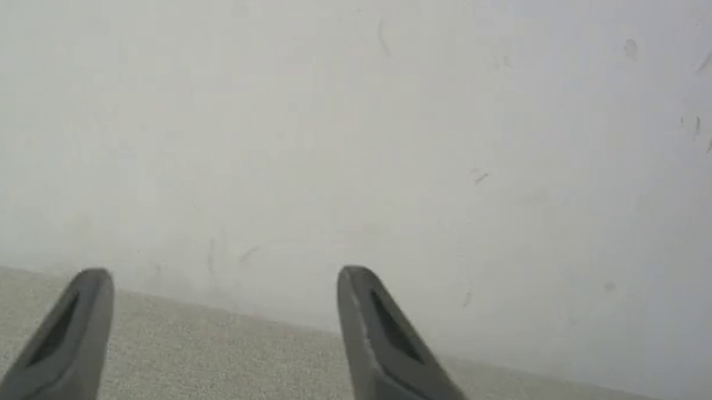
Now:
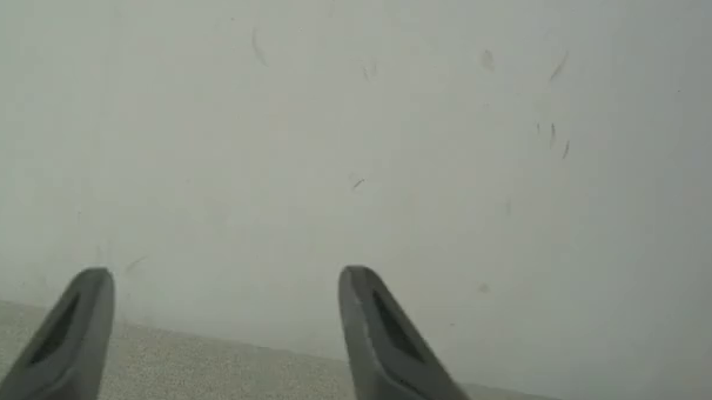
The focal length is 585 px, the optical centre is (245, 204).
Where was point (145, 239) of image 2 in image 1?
[258, 230]
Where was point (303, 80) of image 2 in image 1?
[428, 73]
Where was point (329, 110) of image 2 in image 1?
[454, 103]
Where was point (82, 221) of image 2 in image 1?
[198, 212]
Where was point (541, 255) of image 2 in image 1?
[672, 255]
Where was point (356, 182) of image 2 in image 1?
[478, 177]
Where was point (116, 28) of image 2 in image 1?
[238, 22]
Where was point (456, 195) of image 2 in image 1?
[584, 192]
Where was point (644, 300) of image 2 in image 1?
out of view
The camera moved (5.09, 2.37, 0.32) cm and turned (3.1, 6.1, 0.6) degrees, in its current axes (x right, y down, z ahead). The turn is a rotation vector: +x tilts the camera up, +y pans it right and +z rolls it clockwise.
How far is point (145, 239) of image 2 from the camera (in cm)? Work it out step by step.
Same point in image 1: (258, 230)
Lens distortion: small
Without the rotation = (258, 230) rotated by (-3.1, -6.1, -0.6) degrees = (196, 262)
Disparity in x = 196 − 145 = 51 px
Pixels from centre = 196 − 245 = -49 px
Depth = (focal length × move right − pixels from centre × move ahead) / disparity = (585 × 5.09 − (-49) × 0.32) / 51 = (2977.65 − (-15.68)) / 51 = 2993.33 / 51 = 58.7 cm
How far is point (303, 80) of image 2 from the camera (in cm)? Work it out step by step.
Same point in image 1: (428, 73)
Lens distortion: small
Without the rotation = (428, 73) rotated by (-3.1, -6.1, -0.6) degrees = (359, 107)
Disparity in x = 359 − 303 = 56 px
Pixels from centre = 359 − 245 = 114 px
Depth = (focal length × move right − pixels from centre × move ahead) / disparity = (585 × 5.09 − 114 × 0.32) / 56 = (2977.65 − 36.48) / 56 = 2941.17 / 56 = 52.5 cm
